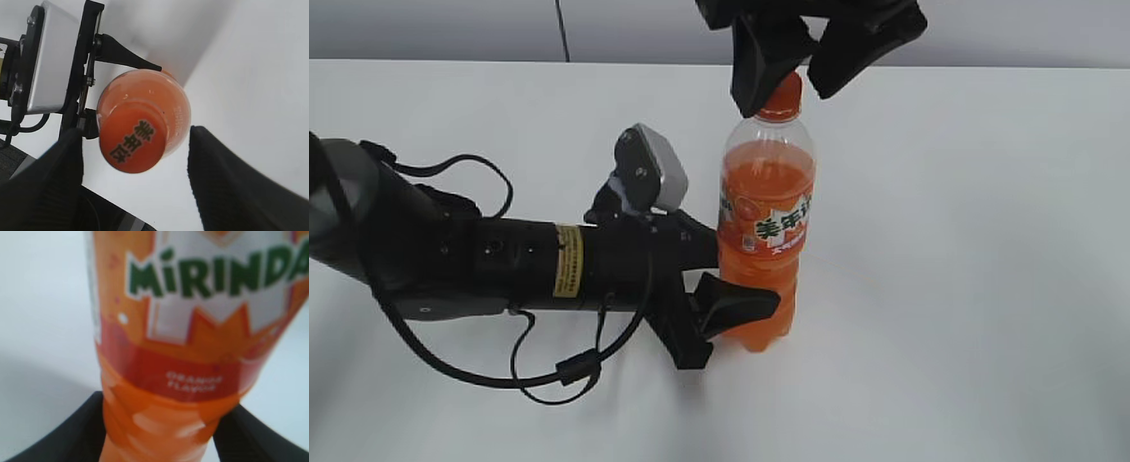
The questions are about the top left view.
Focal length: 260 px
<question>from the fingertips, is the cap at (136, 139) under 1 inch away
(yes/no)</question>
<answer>yes</answer>
